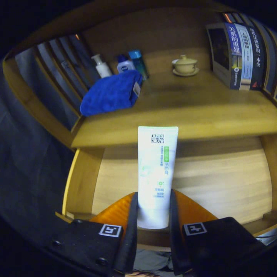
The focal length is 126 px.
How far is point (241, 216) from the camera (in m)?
0.193
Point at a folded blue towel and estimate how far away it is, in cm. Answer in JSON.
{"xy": [112, 93], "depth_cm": 29.9}
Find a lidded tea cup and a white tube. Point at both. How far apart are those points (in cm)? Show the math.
Lidded tea cup: at (185, 64), depth: about 31.6 cm
White tube: at (155, 173), depth: about 11.8 cm
Difference in the image plane: about 33.5 cm
Depth difference = 31.6 - 11.8 = 19.8 cm
Straight-line distance = sqrt(difference in the image plane^2 + depth difference^2) = sqrt(33.5^2 + 19.8^2) = 38.9 cm
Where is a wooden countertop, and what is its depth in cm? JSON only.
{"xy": [189, 112], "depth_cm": 26.4}
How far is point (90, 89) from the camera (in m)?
0.342
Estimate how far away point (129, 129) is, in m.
0.276
